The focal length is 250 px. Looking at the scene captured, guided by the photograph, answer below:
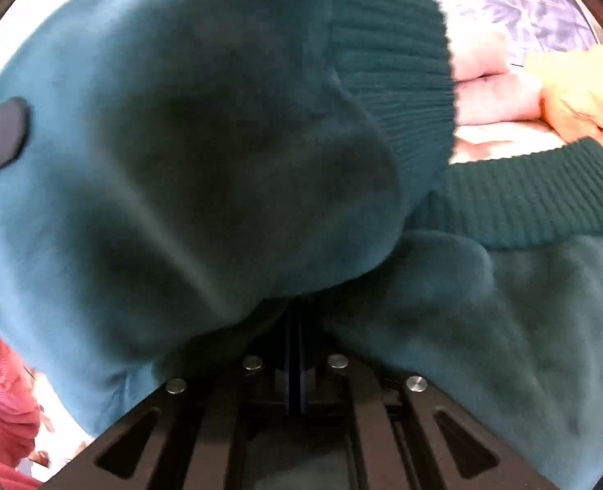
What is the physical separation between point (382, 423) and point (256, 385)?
3.8cm

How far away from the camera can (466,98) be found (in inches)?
8.49

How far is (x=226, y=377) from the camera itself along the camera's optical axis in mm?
66

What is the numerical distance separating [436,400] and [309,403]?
0.120 ft

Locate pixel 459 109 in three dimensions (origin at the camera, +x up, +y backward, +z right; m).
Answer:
(0.162, -0.225, 0.188)

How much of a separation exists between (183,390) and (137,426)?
19mm

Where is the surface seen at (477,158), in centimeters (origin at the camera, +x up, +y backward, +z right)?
(8.5, -19.3, 17.2)

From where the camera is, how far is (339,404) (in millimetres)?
61

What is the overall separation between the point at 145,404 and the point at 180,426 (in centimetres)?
1.3

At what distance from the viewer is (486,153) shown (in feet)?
0.630

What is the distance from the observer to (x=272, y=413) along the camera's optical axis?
0.060 meters

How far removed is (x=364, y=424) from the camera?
0.048 meters

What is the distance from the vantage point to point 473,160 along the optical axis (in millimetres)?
194

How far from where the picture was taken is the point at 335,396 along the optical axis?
6.3 centimetres
